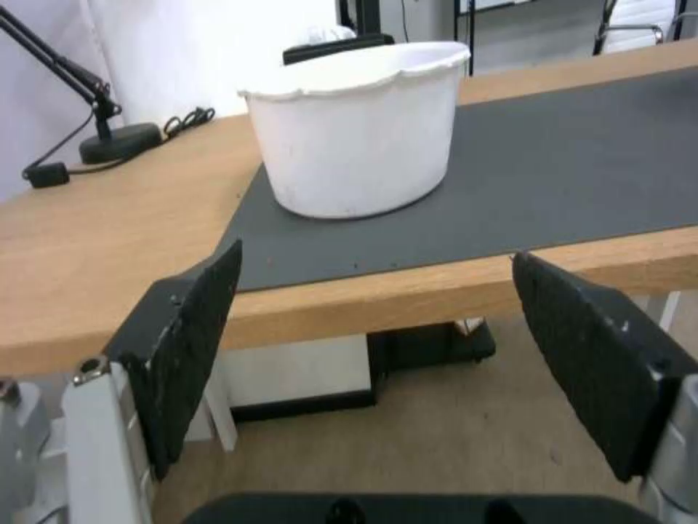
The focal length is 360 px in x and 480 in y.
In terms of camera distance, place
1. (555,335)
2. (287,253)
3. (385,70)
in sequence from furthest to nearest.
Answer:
(385,70) > (287,253) > (555,335)

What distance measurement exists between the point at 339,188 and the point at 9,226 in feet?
1.50

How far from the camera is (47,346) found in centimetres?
25.6

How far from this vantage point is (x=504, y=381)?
1.18m

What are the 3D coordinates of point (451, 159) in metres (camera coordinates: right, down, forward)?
(0.117, -0.087, 0.399)

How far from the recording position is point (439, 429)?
3.550 ft

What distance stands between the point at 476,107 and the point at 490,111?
31 mm

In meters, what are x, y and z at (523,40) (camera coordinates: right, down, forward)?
(1.421, -1.351, 2.843)

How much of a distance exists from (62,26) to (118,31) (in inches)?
3.93

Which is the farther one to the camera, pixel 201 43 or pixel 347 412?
pixel 347 412

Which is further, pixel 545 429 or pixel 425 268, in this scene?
pixel 545 429

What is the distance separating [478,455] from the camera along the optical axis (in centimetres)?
100.5

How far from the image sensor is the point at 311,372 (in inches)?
45.30

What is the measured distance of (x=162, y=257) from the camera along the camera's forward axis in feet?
1.06

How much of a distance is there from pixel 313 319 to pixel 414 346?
111.6 centimetres

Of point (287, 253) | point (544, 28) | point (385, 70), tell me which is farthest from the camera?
point (544, 28)

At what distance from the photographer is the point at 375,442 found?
3.555 feet

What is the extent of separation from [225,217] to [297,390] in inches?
34.64

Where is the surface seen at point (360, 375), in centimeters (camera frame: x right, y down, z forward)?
(4.2, 27.8, 115.3)

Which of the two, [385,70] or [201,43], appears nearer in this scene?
[385,70]

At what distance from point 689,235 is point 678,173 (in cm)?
9.7

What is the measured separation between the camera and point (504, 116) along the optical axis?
0.50 metres

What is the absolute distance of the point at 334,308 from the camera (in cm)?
24.3
